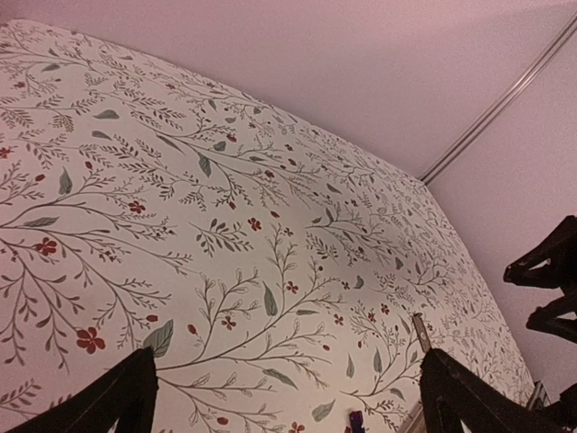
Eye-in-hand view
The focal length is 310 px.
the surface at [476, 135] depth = 854 millimetres
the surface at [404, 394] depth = 294 millimetres
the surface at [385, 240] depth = 499 millimetres
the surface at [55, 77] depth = 280 millimetres
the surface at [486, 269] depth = 773 millimetres
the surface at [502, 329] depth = 602 millimetres
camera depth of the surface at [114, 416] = 65 millimetres
